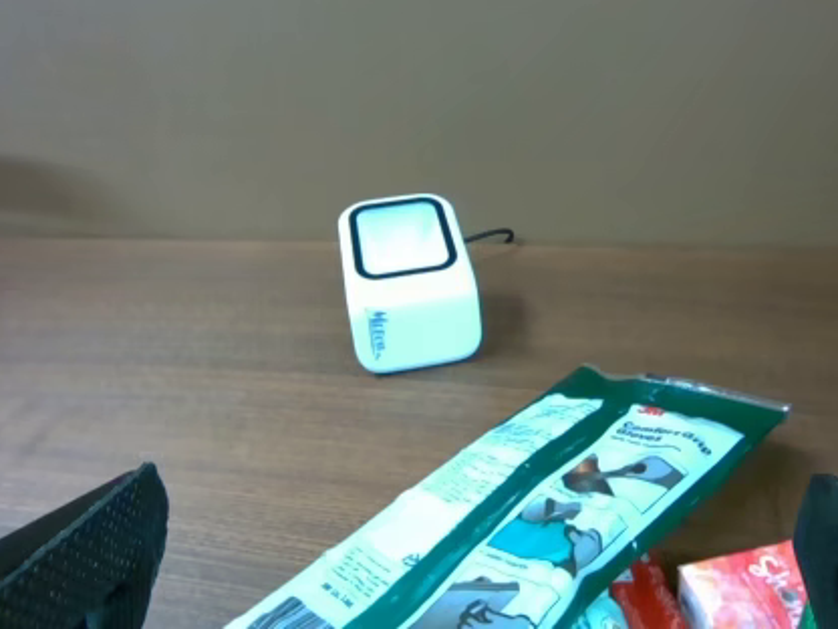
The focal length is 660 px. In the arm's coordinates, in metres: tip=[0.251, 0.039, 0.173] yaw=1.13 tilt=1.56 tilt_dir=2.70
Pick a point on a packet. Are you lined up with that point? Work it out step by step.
Packet: pixel (498, 547)
Where the gripper would land, going straight down: below the picture
Error right in the picture ≈ -0.003 m
Error up in the picture ≈ 0.125 m
Picture right, in the arm's axes = (cos(yaw), sin(yaw)) = (cos(1.13), sin(1.13)) = (0.427, 0.904)
Picture up, in the arm's axes = (-sin(yaw), cos(yaw)) = (-0.904, 0.427)
Move = error right × picture right + error up × picture up = -0.003 × (0.427, 0.904) + 0.125 × (-0.904, 0.427) = (-0.114, 0.051) m
New position = tip + move = (0.251, 0.039) + (-0.114, 0.051) = (0.137, 0.090) m
Distance to move = √((-0.114)² + 0.051²) = 0.125 m
Lined up (within 0.02 m)? 0.125 ≥ 0.02, so no
